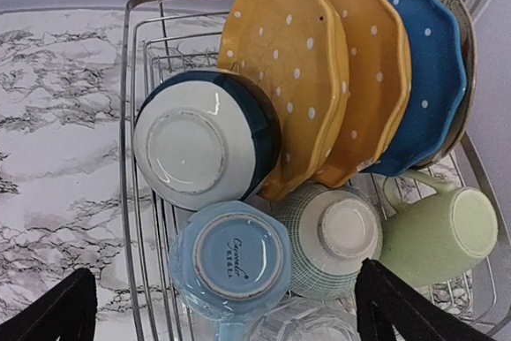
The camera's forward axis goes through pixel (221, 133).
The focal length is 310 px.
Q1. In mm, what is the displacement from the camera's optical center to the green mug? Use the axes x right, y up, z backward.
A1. (162, -75, -178)

